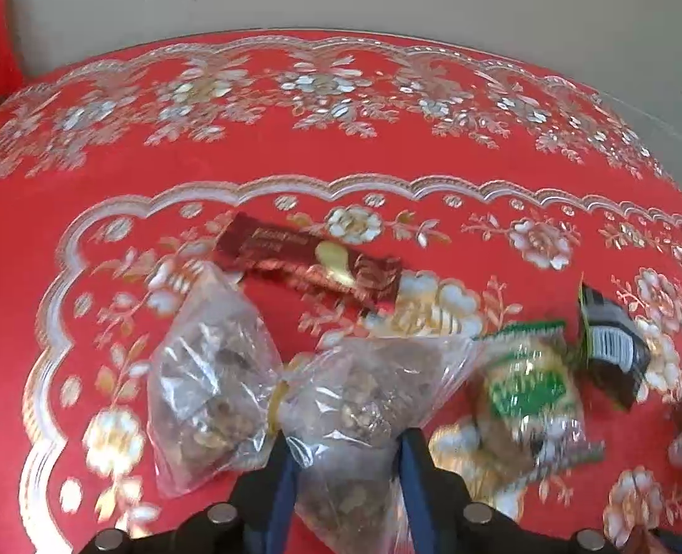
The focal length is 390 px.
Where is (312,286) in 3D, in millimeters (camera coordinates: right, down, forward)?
(-12, 4, 169)

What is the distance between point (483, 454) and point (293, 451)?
0.274 feet

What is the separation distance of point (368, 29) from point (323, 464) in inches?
19.34

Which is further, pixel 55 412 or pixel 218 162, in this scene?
pixel 218 162

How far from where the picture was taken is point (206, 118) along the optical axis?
0.253 m

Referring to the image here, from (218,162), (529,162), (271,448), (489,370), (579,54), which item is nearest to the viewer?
(271,448)

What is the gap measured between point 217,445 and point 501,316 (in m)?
0.143

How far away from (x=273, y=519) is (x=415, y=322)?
0.115 meters

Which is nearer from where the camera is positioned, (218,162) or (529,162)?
(218,162)

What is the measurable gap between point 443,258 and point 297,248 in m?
0.076

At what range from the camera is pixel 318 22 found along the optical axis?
40.1 centimetres

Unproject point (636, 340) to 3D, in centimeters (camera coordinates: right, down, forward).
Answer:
(13.8, 2.3, 13.9)

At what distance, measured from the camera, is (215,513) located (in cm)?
7.0

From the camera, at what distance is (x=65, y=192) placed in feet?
0.655

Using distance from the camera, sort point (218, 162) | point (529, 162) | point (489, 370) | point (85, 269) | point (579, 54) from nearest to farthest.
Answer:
1. point (489, 370)
2. point (85, 269)
3. point (218, 162)
4. point (529, 162)
5. point (579, 54)

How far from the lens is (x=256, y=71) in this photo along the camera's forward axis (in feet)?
1.009

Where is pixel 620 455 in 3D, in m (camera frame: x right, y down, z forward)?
(0.143, 0.083, 0.140)

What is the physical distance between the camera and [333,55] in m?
0.347

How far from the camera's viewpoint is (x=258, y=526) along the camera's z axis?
0.068 meters

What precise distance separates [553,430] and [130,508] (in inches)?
6.48

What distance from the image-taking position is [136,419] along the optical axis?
0.128 m

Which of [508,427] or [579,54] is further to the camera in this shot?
[579,54]

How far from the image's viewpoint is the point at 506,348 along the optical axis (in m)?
0.141
